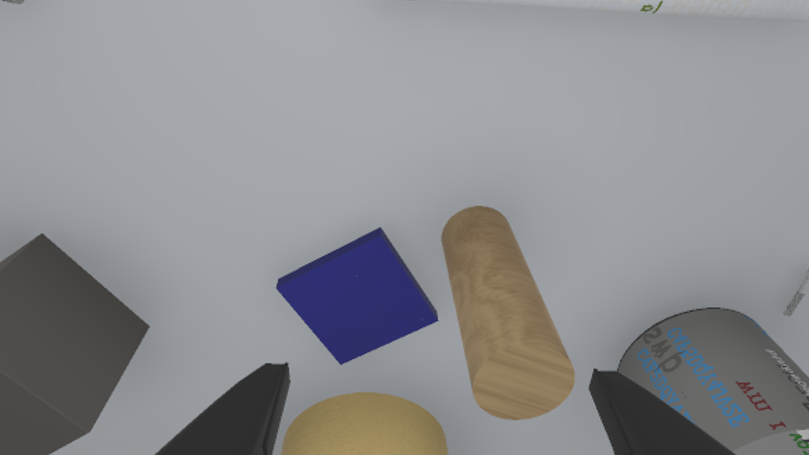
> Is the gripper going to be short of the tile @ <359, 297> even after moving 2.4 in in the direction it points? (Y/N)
Y
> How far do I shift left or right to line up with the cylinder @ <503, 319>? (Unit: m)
0.019 m to the right.
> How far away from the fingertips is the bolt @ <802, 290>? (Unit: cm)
It's 19.1 cm.
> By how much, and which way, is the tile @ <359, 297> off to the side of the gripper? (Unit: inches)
For the tile @ <359, 297>: 1.0 in to the left.
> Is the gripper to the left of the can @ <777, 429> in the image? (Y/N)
Y
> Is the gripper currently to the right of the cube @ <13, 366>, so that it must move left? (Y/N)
Y
